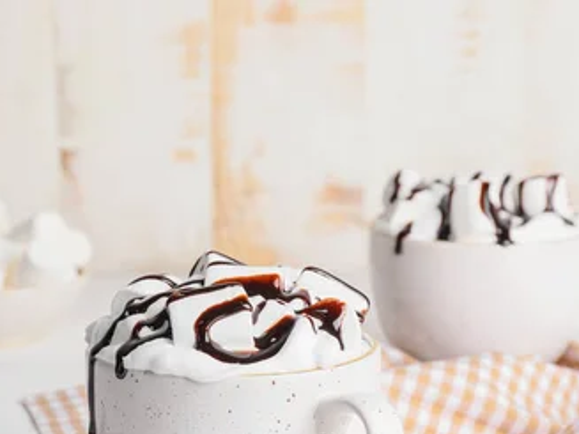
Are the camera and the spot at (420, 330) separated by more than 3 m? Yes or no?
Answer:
no
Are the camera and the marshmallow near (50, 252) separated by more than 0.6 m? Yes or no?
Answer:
yes
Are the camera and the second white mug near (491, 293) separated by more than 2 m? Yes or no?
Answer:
no
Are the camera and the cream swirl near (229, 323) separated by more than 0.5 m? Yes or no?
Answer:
yes
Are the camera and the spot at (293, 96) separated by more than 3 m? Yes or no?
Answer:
no
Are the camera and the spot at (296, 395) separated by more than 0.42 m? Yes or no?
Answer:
yes
